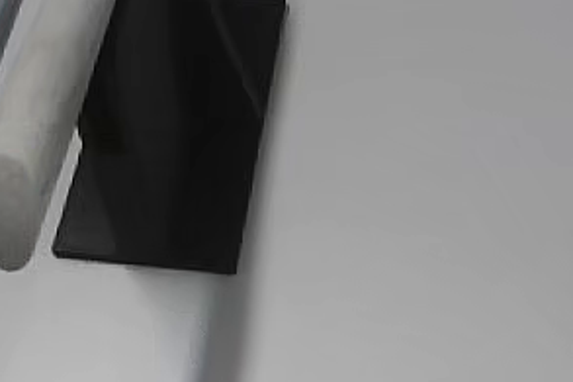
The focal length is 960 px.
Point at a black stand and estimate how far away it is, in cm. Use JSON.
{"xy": [175, 112], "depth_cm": 37.5}
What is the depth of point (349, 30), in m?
0.446
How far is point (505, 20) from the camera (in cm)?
44.0
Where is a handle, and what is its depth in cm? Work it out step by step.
Pixel: (22, 155)
Edges: (13, 62), (86, 86)
Size in pixels = √((86 - 13)² + (86 - 62)²) = 77 px
Actual size ≈ 2.0 cm
Distance from the camera = focal length · actual size / size in pixels = 960 · 2.0 / 77 = 24.9 cm
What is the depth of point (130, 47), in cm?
30.6
